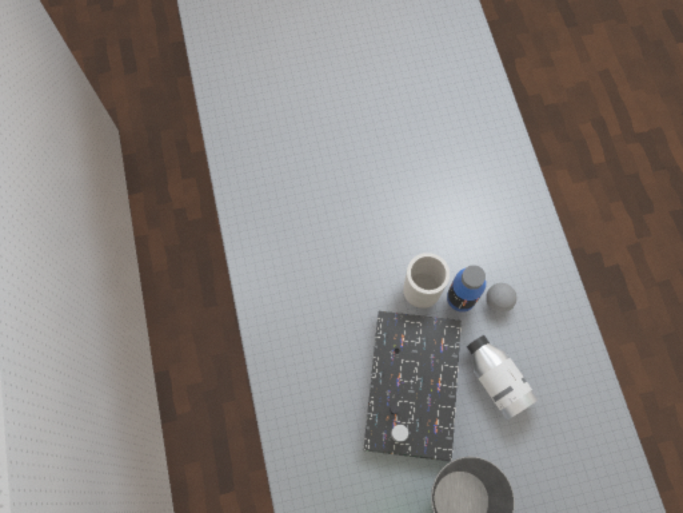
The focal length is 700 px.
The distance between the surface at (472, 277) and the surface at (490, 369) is 12.7 centimeters.
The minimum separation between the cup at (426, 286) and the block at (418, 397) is 1.7 centimeters.
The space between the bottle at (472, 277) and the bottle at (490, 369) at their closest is 4.4 centimeters.
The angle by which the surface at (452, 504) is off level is 0 deg.
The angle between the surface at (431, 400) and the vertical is 90 deg.
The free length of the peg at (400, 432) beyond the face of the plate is 2.2 centimeters.
